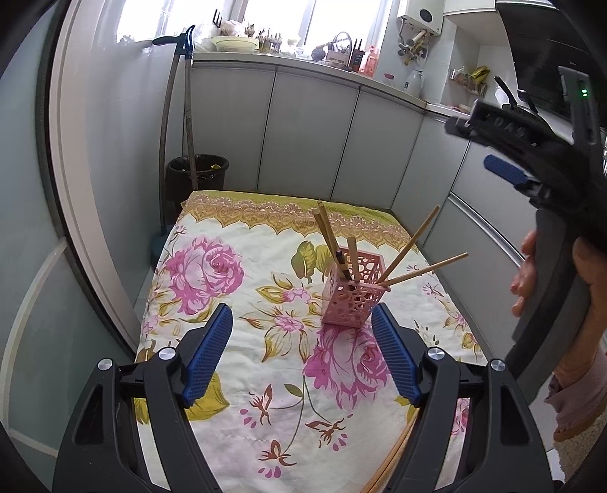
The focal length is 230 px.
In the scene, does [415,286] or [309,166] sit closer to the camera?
[415,286]

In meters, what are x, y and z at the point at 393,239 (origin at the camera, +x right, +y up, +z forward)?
(0.242, 0.022, 0.596)

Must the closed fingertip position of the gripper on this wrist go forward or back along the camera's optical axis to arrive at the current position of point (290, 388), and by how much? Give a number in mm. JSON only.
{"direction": "forward", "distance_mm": 125}

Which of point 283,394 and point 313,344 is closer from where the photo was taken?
point 283,394

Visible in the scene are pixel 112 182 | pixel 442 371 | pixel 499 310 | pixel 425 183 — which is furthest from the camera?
pixel 425 183

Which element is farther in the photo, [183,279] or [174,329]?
[183,279]

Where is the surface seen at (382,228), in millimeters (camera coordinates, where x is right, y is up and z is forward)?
(221, 56, 630)

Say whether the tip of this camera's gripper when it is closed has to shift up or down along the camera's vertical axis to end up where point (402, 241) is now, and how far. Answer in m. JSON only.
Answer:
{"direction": "up", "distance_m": 0.054}

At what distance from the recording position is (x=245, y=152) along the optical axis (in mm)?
1040

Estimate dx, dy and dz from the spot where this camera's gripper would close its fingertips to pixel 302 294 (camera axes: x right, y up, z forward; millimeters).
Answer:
(-2, -43, 260)

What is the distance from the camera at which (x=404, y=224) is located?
124.5cm

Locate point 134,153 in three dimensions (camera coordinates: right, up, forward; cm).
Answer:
(-49.4, 27.6, 50.8)

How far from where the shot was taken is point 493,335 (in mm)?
607

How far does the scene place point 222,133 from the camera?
957 millimetres

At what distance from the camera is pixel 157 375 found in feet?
0.201

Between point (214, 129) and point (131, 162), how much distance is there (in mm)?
533

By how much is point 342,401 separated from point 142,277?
73.7 centimetres

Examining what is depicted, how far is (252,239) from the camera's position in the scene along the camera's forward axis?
0.470 m

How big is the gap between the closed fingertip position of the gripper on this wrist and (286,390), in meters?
0.188

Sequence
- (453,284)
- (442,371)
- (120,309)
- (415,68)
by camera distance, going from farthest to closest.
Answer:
(415,68) → (453,284) → (120,309) → (442,371)

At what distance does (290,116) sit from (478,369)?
1.121 m

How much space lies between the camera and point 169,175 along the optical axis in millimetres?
783

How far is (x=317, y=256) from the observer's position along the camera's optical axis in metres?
0.480

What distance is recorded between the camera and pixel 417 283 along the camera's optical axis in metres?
0.475

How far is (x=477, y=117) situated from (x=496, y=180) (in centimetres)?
83.7

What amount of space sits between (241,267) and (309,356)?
0.640ft

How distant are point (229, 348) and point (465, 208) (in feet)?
3.252
